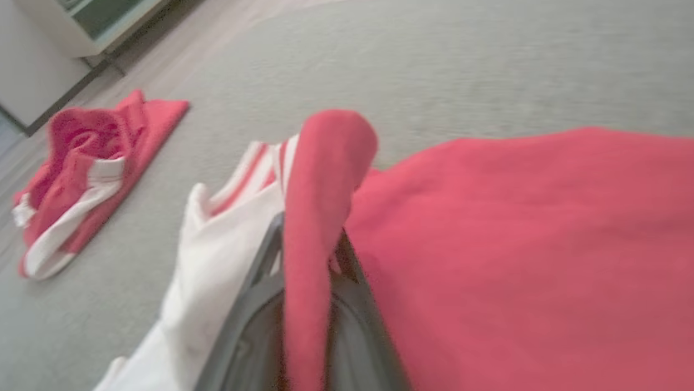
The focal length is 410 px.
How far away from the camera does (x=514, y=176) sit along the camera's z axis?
0.115 meters

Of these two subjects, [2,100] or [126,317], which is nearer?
[126,317]

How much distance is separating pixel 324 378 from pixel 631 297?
0.063m

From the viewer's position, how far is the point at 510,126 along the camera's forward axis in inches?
6.76

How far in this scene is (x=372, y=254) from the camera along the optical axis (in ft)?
0.394

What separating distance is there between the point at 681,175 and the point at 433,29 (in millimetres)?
190

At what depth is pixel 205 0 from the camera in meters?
2.051

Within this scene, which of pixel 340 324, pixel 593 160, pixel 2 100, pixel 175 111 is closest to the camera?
pixel 340 324

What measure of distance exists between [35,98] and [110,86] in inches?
15.64

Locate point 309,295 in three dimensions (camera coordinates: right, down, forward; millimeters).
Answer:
(-7, 19, 77)

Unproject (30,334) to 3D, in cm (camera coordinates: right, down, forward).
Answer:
(-19.7, 8.7, 23.3)

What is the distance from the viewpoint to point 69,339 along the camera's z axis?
0.694ft

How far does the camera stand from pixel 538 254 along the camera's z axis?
0.098 m

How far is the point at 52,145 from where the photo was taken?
0.299m

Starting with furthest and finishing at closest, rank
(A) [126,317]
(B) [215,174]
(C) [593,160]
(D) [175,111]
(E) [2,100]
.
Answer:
(E) [2,100] → (D) [175,111] → (B) [215,174] → (A) [126,317] → (C) [593,160]

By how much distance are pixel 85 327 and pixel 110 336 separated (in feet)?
0.092

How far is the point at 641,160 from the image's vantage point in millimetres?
100

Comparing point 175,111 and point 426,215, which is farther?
point 175,111

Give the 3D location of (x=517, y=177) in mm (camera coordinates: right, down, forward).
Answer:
(45, -5, 114)

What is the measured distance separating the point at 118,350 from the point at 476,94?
20.8 cm

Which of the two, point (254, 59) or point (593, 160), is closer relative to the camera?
point (593, 160)

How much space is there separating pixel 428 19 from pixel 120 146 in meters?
0.236

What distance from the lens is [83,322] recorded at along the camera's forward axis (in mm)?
215
